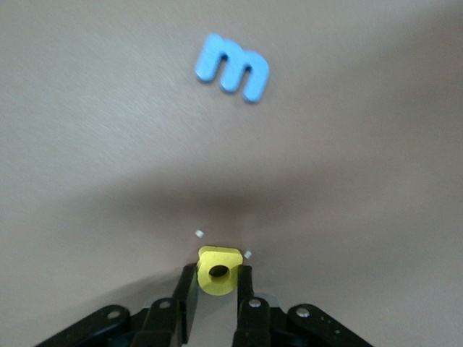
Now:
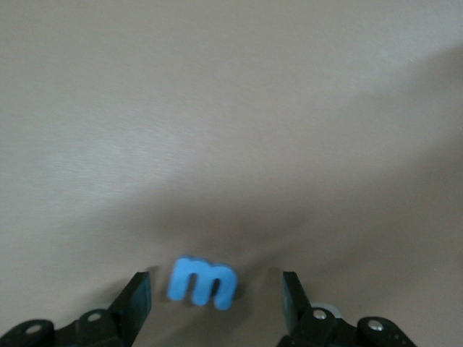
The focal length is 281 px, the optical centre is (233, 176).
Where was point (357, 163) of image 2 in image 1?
out of view
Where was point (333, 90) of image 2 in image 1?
out of view
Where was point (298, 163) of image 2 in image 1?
out of view
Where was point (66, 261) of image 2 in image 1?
[90, 20]
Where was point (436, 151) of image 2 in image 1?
out of view
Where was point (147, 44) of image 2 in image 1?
out of view
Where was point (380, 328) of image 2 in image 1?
on the gripper
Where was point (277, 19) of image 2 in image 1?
out of view
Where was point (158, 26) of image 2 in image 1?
out of view
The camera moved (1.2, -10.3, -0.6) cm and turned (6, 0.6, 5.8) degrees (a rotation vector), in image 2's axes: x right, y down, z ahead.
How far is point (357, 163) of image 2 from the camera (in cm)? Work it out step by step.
Same point in image 1: out of view, so can't triangulate
Estimated depth: about 18.9 cm
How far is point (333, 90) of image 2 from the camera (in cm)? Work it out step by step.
Same point in image 1: out of view, so can't triangulate
Estimated depth: about 18.8 cm
